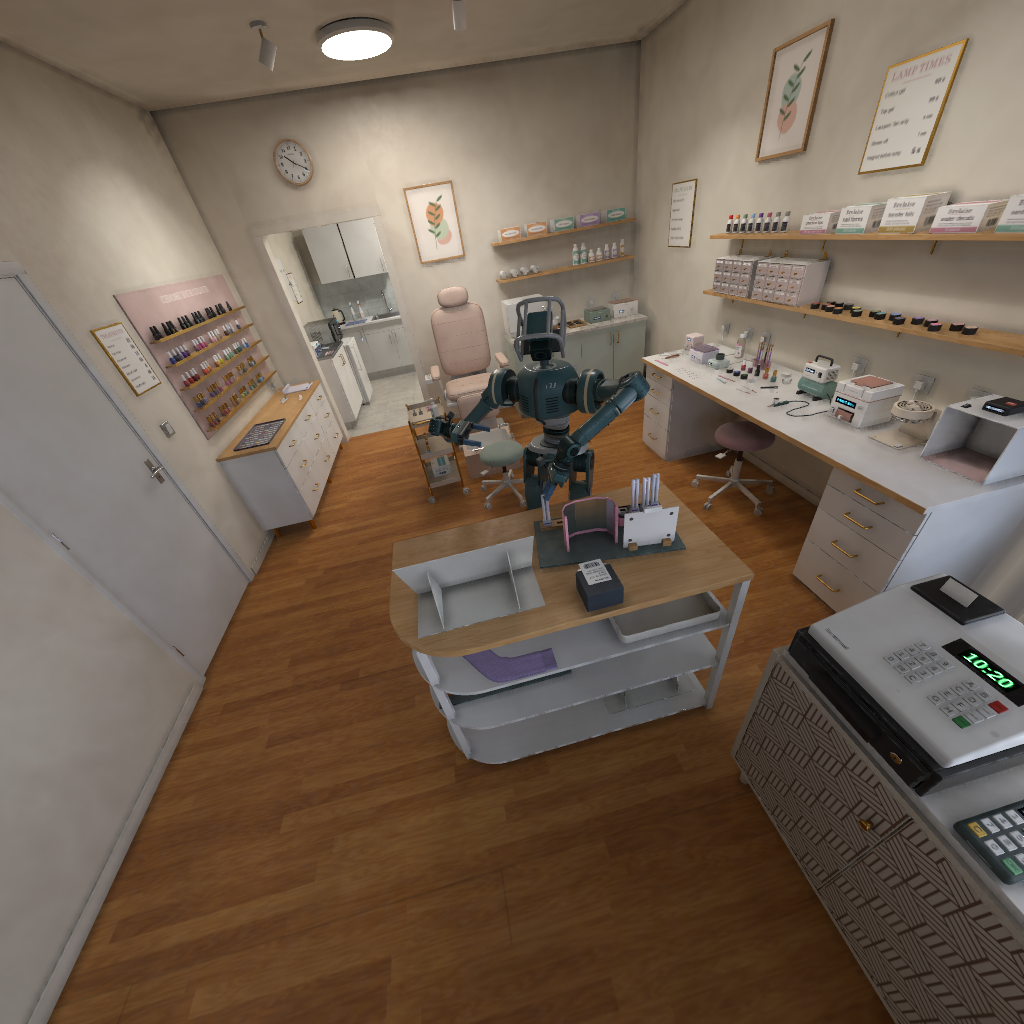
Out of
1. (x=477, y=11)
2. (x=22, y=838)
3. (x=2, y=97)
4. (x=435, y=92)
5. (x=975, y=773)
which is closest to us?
(x=975, y=773)

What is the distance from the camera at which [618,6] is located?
2.746m

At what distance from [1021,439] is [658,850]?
77.68 inches

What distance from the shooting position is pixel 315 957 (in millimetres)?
1331

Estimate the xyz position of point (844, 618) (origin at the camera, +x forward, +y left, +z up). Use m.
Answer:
(0.997, -0.836, -0.268)

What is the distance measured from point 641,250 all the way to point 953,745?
468.7cm

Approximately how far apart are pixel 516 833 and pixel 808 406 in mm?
2571

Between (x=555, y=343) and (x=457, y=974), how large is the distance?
2.230 m

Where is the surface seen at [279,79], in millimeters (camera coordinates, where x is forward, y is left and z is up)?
(2935, 1721, 3202)

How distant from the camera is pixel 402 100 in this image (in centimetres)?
332.1

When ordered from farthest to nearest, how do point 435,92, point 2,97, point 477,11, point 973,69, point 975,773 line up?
point 435,92 > point 477,11 > point 2,97 > point 973,69 > point 975,773

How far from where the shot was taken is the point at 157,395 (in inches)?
96.80

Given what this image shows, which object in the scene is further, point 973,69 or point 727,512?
point 727,512

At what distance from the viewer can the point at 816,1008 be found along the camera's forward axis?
1.109 metres

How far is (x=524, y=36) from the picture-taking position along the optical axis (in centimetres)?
294.7

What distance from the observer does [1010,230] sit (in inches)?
57.35

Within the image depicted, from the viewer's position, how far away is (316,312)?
625.7 centimetres

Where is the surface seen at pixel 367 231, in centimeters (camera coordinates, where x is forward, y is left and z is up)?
(585.4, 213.4, 414.2)

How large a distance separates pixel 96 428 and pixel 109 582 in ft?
2.600

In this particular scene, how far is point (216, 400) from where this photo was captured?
3.035m

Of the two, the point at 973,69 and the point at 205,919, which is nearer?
the point at 205,919

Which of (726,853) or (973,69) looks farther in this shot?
(973,69)

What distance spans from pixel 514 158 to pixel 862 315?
129.88 inches
